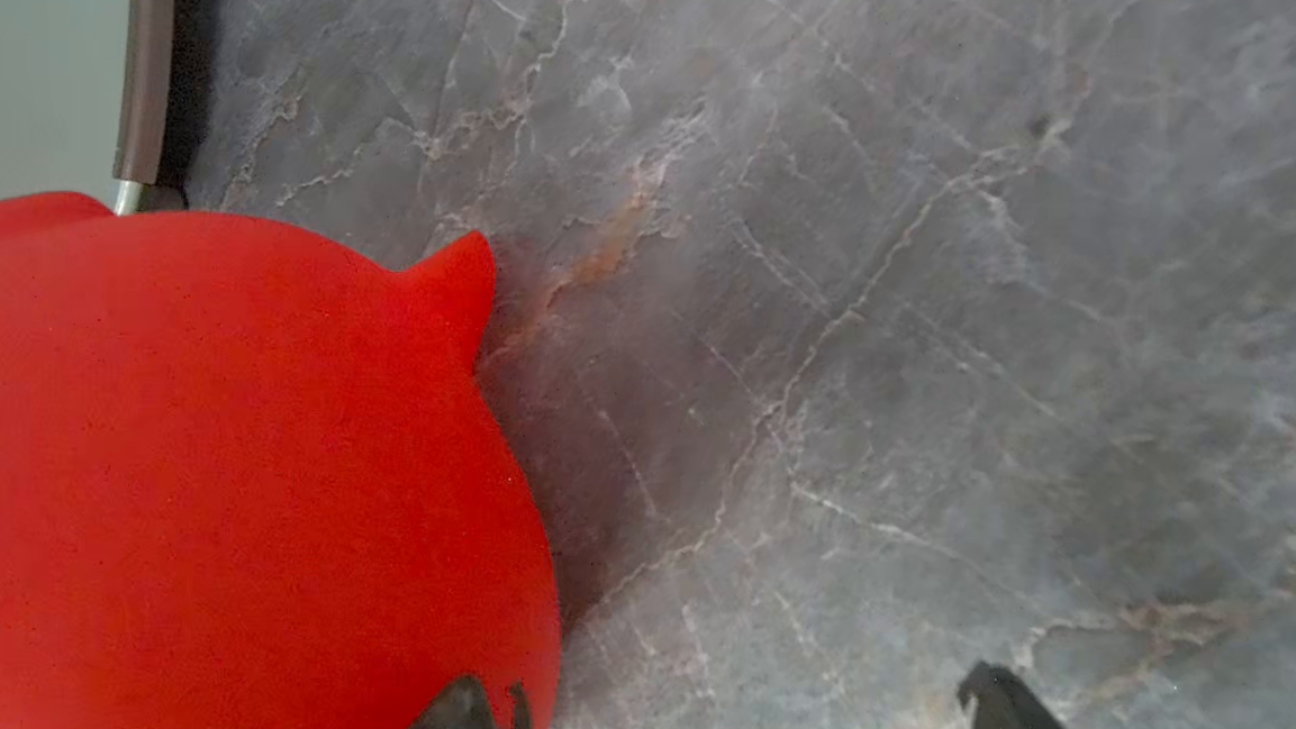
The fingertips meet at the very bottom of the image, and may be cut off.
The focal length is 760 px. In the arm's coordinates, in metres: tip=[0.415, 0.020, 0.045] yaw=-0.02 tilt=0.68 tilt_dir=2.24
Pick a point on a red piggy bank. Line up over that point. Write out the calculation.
Red piggy bank: at (110, 531)
Going straight down, the gripper lands at: (830, 611)
Error right in the picture ≈ -0.050 m
Error up in the picture ≈ 0.024 m
Picture right, in the arm's axes = (cos(yaw), sin(yaw)) = (cos(-0.02), sin(-0.02)) = (1.000, -0.020)
Picture up, in the arm's axes = (-sin(yaw), cos(yaw)) = (0.020, 1.000)
Move = error right × picture right + error up × picture up = -0.050 × (1.000, -0.020) + 0.024 × (0.020, 1.000) = (-0.050, 0.025) m
New position = tip + move = (0.415, 0.020) + (-0.050, 0.025) = (0.365, 0.045) m
Length of the move = √((-0.050)² + 0.025²) = 0.056 m
Lined up to begin with (within 0.02 m)? 0.056 ≥ 0.02, so no
